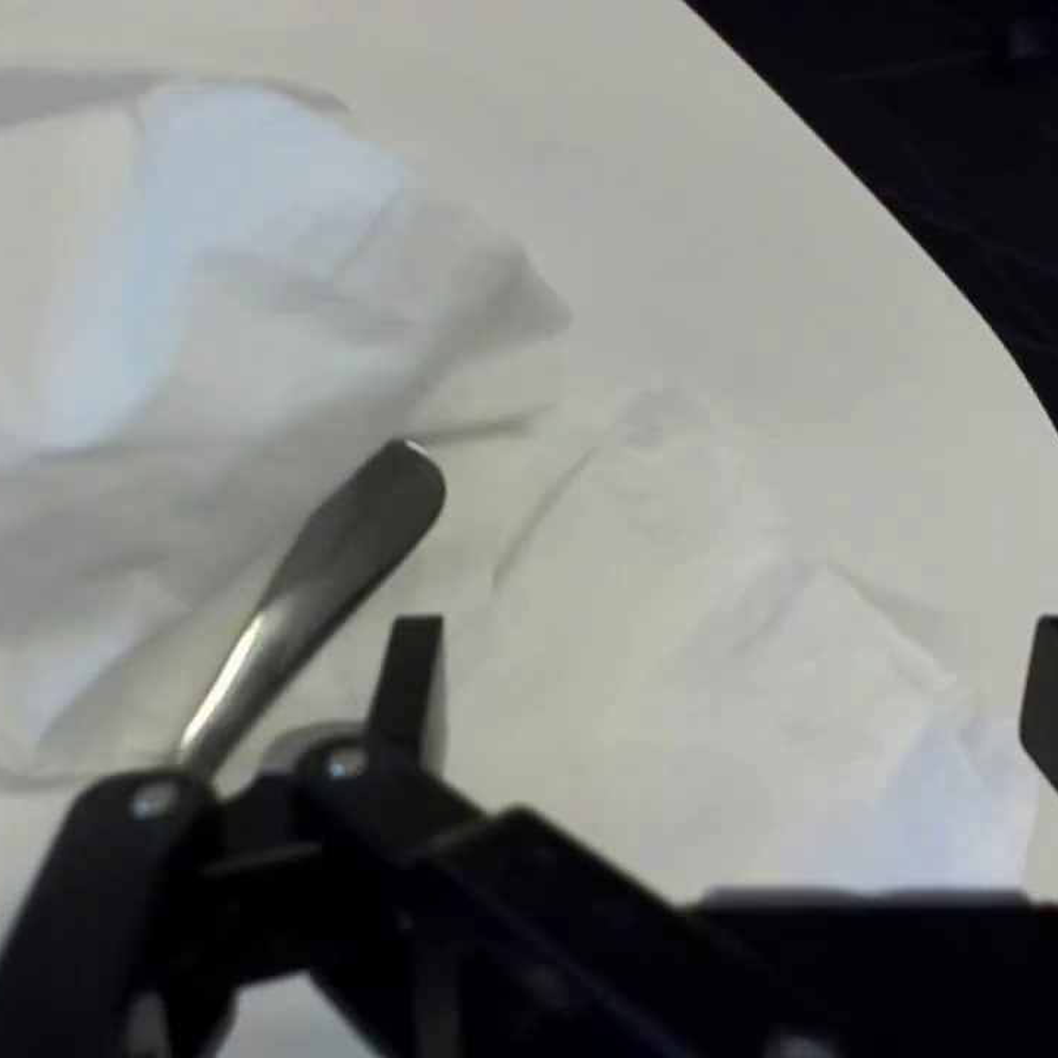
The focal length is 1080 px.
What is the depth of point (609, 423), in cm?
21.9
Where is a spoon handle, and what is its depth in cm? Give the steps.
Location: (318, 587)
Opposite edges: (180, 737), (429, 457)
Size in pixels = √((429 - 180)² + (737 - 457)²) = 375 px
Real size ≈ 6.4 cm
Distance from the camera = focal length · real size / size in pixels = 1080 · 6.4 / 375 = 18.4 cm
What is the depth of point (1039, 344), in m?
1.52
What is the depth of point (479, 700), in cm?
20.2
